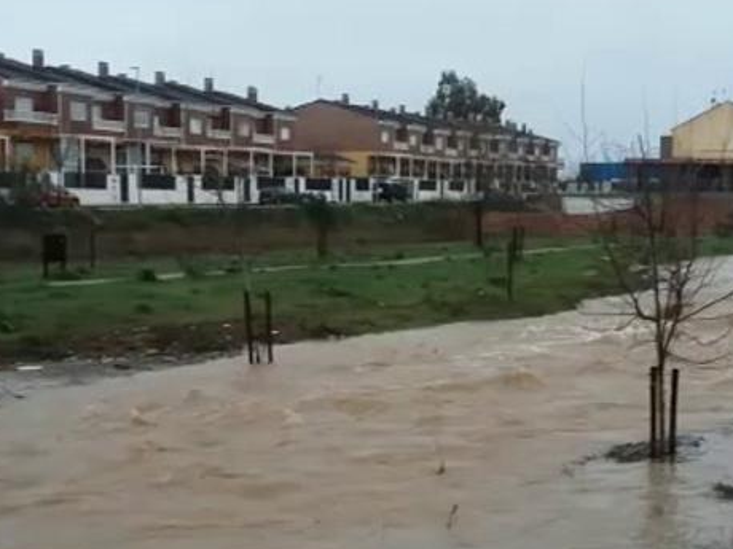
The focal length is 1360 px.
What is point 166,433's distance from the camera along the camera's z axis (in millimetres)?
17461

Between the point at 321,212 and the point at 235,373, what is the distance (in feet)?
94.0

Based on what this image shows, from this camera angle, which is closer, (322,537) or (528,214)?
(322,537)

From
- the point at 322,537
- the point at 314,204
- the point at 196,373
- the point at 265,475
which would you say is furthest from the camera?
the point at 314,204

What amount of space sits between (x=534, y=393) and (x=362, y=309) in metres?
11.7

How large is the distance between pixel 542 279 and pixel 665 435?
2627cm

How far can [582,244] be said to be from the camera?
62.4 m

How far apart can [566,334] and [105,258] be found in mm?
22087

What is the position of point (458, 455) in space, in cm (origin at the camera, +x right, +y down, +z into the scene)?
(105, 209, 1561)

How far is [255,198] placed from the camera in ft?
227

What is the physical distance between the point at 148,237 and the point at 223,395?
30954 millimetres

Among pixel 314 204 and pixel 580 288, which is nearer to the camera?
pixel 580 288

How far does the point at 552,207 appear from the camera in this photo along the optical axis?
67442 millimetres

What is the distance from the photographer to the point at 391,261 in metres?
46.4

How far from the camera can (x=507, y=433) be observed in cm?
1720

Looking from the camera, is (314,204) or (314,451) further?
(314,204)

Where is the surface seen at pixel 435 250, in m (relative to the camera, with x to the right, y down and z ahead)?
(2.82, -0.97, 55.34)

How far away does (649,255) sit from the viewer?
48.3ft

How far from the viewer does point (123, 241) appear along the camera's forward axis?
49.7 m

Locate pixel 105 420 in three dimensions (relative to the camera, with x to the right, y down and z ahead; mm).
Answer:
(-3523, 1985, 18540)

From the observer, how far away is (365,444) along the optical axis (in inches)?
645

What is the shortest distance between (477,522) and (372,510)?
1151 millimetres

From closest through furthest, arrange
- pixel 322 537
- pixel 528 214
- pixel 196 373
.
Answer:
pixel 322 537
pixel 196 373
pixel 528 214
